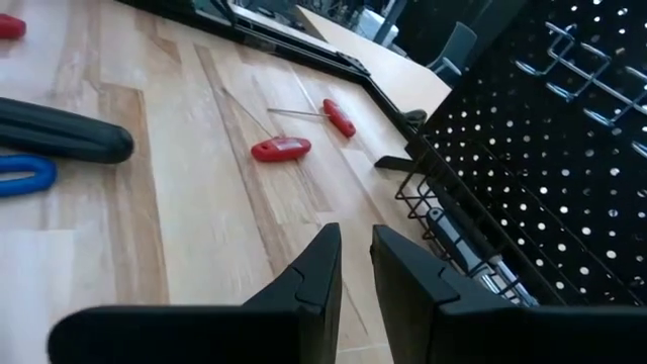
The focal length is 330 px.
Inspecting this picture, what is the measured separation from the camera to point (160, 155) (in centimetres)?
25.4

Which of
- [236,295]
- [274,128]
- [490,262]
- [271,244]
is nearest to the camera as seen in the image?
[236,295]

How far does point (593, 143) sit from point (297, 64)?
0.430 metres

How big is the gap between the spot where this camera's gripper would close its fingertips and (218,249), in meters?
0.142

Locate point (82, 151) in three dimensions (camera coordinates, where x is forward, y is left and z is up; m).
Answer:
(0.200, 0.152, 0.020)

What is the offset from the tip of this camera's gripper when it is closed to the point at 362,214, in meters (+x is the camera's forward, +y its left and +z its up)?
(0.228, -0.025, -0.013)

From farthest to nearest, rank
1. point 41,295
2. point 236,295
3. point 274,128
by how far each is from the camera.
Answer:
point 274,128 → point 236,295 → point 41,295

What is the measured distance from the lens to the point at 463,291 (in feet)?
0.205

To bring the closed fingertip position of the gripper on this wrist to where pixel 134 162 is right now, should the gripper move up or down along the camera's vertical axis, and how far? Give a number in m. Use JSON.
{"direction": "up", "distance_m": 0.034}

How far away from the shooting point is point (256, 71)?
45.6cm

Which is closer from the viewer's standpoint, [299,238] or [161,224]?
[161,224]

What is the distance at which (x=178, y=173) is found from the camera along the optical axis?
25.1cm

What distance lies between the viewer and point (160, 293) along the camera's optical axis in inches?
7.12

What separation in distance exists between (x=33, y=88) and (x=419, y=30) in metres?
4.053

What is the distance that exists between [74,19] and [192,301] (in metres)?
0.320

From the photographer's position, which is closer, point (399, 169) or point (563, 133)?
point (563, 133)

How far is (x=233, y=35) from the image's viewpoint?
482mm

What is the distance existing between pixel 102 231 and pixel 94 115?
0.110 meters

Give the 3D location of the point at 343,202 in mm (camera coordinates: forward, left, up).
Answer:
(335, -16, -19)

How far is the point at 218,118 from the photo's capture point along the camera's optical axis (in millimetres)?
330

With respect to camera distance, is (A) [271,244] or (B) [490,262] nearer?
(A) [271,244]

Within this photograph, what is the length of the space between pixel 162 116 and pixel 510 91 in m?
0.358

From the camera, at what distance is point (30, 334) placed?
5.59 inches

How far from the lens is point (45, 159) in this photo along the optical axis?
0.197m

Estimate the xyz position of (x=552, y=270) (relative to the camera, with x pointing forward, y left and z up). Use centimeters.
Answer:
(31.9, -22.2, -8.5)

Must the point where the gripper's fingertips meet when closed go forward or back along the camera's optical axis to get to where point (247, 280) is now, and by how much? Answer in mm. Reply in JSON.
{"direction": "forward", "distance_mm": 106}

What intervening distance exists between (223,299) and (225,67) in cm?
31.8
